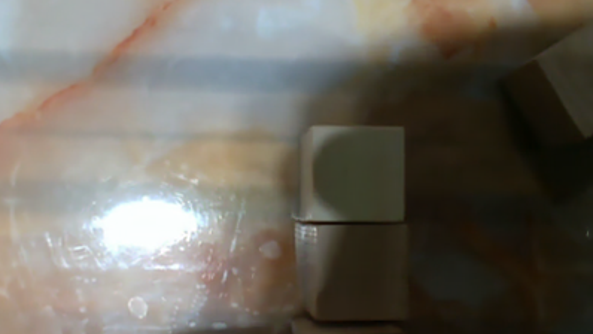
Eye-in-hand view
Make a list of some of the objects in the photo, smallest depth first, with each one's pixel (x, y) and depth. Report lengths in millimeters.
- wooden cube: [347, 173], 210 mm
- wooden cube: [350, 272], 211 mm

